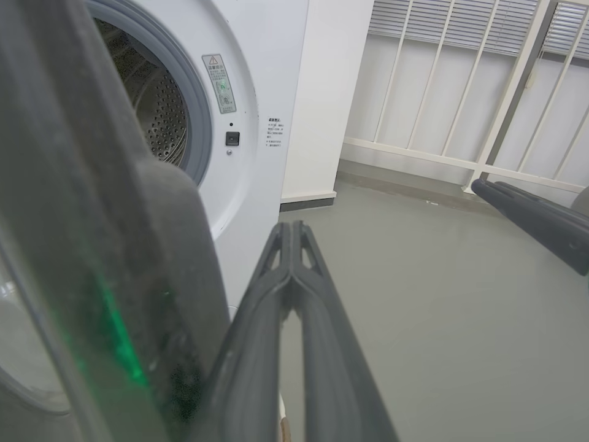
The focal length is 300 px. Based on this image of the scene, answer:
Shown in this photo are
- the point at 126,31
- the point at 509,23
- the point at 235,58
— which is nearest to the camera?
the point at 126,31

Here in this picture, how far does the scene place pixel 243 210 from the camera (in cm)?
53.2

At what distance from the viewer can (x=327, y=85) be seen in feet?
3.801

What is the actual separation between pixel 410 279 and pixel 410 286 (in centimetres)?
4.7

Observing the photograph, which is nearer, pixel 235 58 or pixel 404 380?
pixel 235 58

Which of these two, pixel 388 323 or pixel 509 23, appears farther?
pixel 509 23

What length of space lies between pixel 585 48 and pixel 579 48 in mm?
20

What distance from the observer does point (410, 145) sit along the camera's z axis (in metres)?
1.531

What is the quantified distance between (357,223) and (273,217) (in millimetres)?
792

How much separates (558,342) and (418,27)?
4.299ft

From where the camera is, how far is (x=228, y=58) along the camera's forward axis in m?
0.414

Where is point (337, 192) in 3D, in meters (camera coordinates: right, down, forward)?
(0.220, -0.147, 1.549)

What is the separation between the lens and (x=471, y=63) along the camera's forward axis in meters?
1.286

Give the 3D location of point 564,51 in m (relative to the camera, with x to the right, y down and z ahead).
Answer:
(1.092, -0.685, 1.141)

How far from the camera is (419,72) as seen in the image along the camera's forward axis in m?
1.396

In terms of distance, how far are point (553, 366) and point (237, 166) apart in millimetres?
962

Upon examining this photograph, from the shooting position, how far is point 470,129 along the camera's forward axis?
142.0 centimetres

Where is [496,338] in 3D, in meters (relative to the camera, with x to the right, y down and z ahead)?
(0.567, 0.332, 0.841)

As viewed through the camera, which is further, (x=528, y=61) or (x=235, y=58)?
(x=528, y=61)

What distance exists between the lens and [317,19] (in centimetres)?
100.3

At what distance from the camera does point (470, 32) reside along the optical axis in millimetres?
1221

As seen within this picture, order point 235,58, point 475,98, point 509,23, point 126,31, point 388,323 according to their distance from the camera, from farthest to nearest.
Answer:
point 475,98 → point 509,23 → point 388,323 → point 235,58 → point 126,31

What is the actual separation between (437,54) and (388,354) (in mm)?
1301
